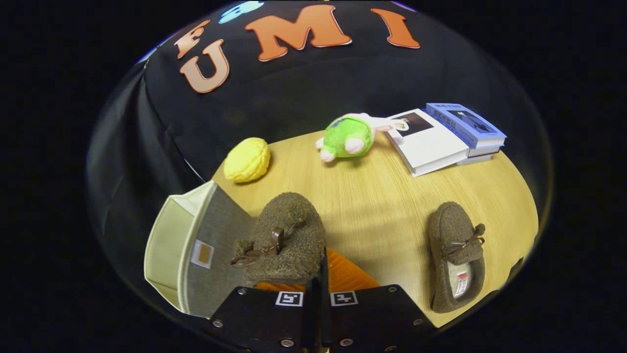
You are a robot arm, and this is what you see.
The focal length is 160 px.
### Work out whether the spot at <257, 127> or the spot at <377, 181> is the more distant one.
the spot at <257, 127>

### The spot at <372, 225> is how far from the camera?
26.9 cm

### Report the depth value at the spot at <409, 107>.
50.3 cm

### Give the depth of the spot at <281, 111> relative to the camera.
57.7 cm

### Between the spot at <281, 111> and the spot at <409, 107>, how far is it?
51.9 cm

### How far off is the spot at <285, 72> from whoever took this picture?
44.3 cm

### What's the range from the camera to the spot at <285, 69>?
43.4 cm

